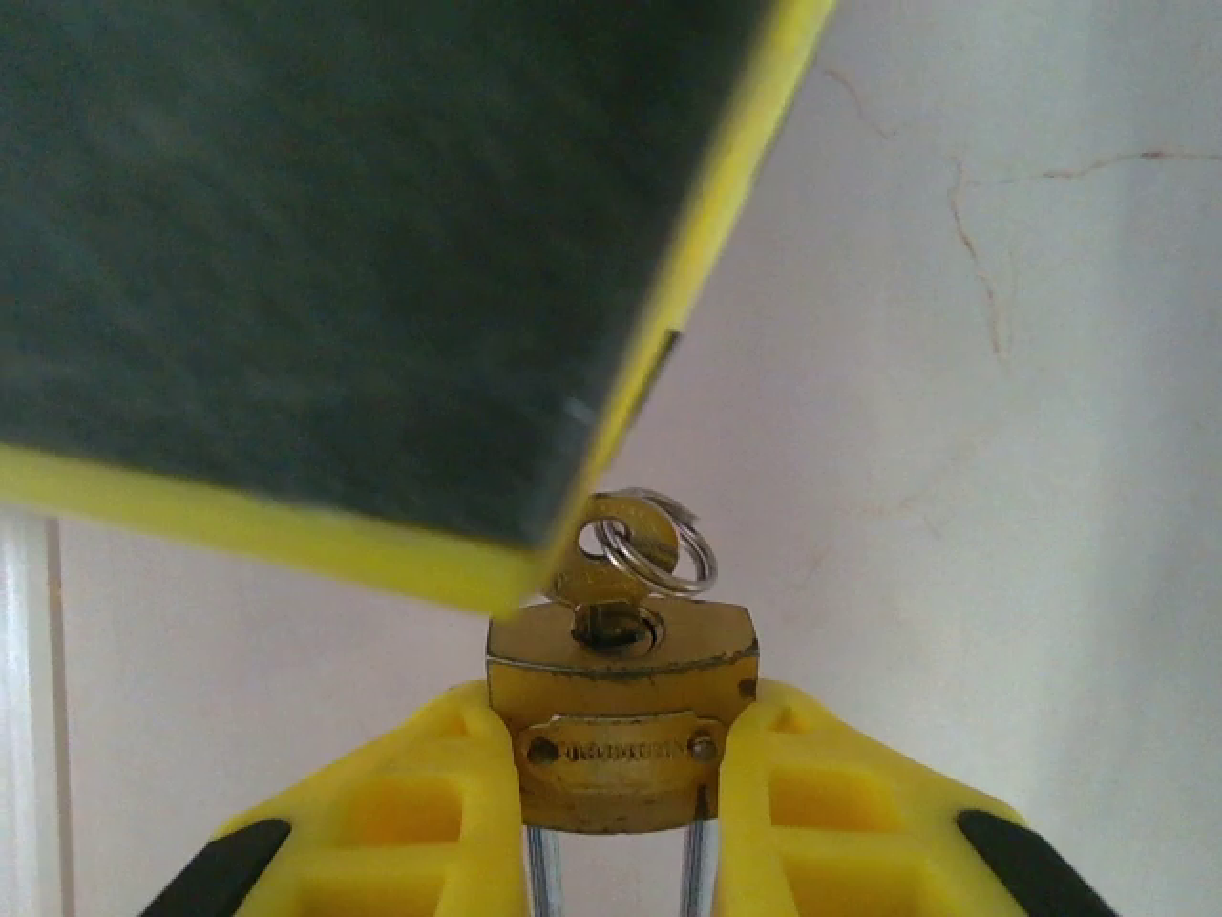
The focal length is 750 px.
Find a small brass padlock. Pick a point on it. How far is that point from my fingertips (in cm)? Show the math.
Where the fingertips would meet: at (624, 737), depth ≈ 9.4 cm
Small brass padlock: at (621, 682), depth ≈ 7.9 cm
Forward = object depth − fingertip depth = 7.9 − 9.4 = -1.5 cm
Right of the fingertips ≈ -0.1 cm
Down from the fingertips ≈ -1.1 cm
Total distance = √(forward² + right² + down²) = √((-1.5)² + (-0.1)² + (-1.1)²) = 1.9 cm
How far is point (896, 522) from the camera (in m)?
0.172
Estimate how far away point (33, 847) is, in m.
0.470
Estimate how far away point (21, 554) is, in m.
0.446
